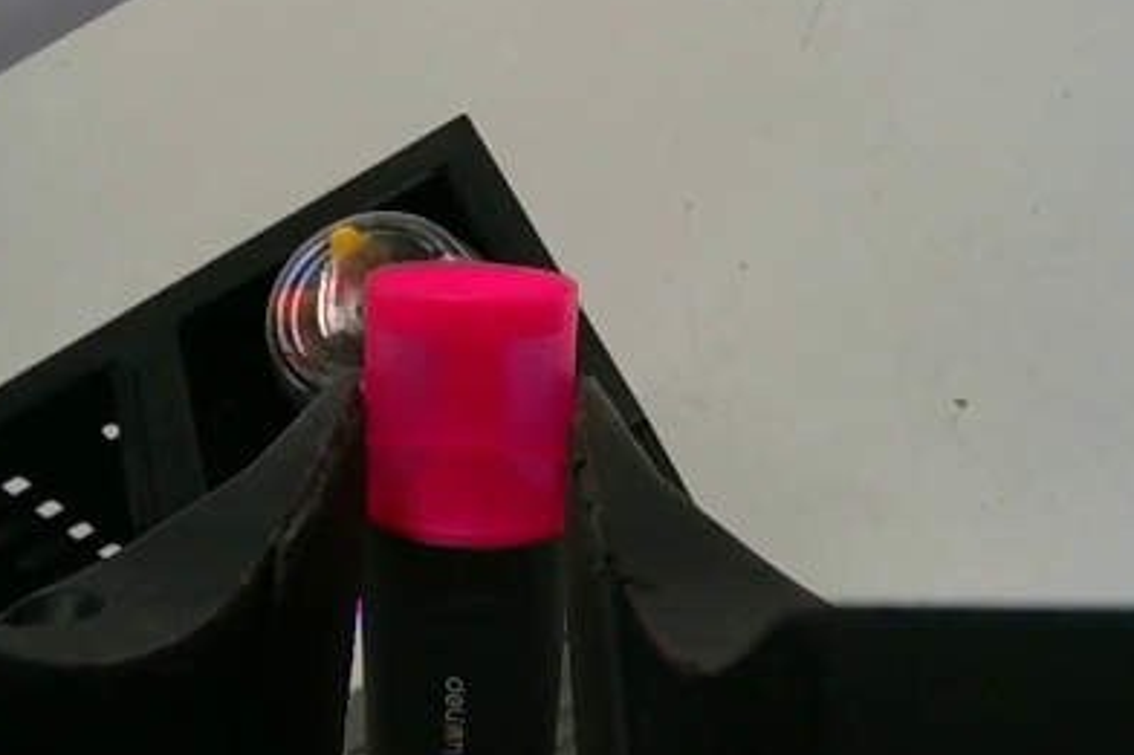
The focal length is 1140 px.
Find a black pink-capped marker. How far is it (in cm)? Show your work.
Pixel: (464, 394)
Edges: (470, 261), (470, 548)
Apparent span = 548 − 261 = 287 px
Physical span ≈ 3.3 cm
Depth = focal length × physical span / apparent span = 1140 × 3.3 / 287 = 13.1 cm
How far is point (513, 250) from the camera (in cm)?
24.4
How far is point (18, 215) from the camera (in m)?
0.591
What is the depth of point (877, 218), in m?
0.379
